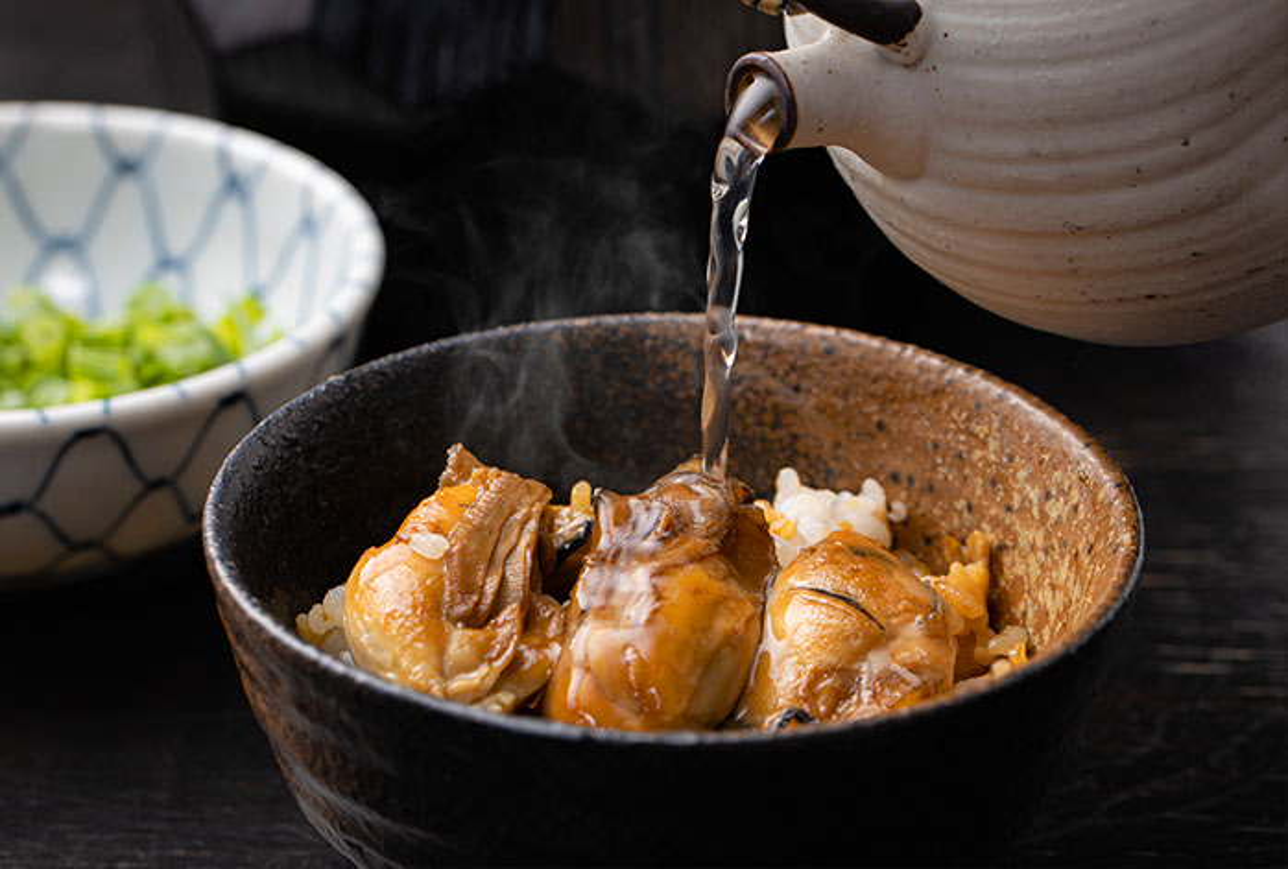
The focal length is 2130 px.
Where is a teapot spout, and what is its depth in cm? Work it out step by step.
Position in the image: (842, 100)
Endpoints: (737, 61), (927, 133)
Size in the image = √((927 - 737)² + (133 - 61)²) = 203 px
Actual size ≈ 2.9 cm
Distance from the camera = focal length · actual size / size in the image = 2130 · 2.9 / 203 = 30.4 cm
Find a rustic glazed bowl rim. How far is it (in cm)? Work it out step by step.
Position in the image: (667, 740)
Endpoints: (209, 556), (1139, 556)
Size in the image = 1139 - 209 = 930 px
Actual size ≈ 11.9 cm
Distance from the camera = focal length · actual size / size in the image = 2130 · 11.9 / 930 = 27.3 cm
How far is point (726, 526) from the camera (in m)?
0.311
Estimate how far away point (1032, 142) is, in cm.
29.5
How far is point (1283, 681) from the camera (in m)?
0.398
